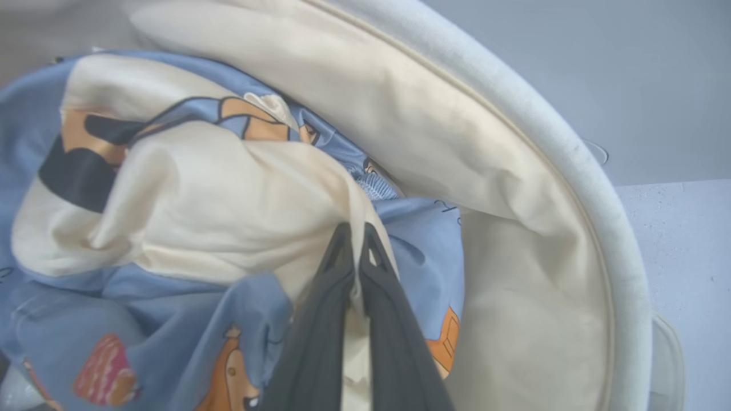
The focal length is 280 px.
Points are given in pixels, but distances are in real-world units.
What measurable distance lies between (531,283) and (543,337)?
25 mm

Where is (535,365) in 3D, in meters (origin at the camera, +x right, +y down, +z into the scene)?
(0.082, 0.079, 0.129)

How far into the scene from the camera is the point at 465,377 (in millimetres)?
152

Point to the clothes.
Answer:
[228, 200]

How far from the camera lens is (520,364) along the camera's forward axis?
0.440ft

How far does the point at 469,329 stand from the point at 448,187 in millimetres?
81

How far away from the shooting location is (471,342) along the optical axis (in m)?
0.152

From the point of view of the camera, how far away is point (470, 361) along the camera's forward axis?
0.497 feet

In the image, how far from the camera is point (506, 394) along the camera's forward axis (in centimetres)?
13.6

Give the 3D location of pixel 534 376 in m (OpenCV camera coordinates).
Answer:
(0.081, 0.084, 0.129)

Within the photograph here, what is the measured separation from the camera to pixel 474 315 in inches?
6.00

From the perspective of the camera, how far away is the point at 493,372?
0.467 ft

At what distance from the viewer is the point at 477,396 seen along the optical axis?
14.5 cm
